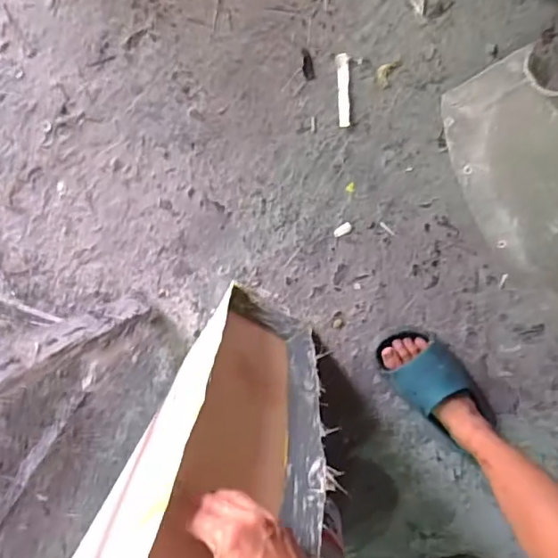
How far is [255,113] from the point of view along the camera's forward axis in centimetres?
85.2

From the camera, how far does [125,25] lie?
32.79 inches

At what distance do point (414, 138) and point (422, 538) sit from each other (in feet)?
2.402

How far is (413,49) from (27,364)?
699 millimetres

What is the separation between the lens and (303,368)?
0.797 metres

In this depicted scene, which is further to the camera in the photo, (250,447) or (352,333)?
(352,333)

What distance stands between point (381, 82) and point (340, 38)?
9.2cm

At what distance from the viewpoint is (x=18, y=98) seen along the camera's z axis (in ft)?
2.870

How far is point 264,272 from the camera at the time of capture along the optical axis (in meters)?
0.909

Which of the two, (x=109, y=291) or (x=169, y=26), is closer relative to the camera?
(x=169, y=26)

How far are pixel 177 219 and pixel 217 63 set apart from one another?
0.261 metres

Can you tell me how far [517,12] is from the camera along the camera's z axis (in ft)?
2.589

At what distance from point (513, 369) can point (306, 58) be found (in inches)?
24.87

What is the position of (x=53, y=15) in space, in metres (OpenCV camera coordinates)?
(-0.360, -0.421, 0.837)

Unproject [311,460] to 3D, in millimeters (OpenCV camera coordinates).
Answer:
(37, 205, 592)

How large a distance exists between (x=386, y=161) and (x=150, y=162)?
0.393m

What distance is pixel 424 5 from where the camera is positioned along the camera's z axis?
2.594ft

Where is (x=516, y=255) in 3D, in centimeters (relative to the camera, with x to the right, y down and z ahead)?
(33.9, -3.4, 74.7)

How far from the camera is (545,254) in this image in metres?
0.699

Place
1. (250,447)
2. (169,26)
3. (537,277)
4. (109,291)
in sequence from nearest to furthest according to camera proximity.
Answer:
(250,447) → (537,277) → (169,26) → (109,291)

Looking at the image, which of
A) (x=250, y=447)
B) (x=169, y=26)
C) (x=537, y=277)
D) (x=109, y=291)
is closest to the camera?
(x=250, y=447)

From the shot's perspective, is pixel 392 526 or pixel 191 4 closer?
pixel 191 4

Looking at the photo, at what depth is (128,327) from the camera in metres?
0.801
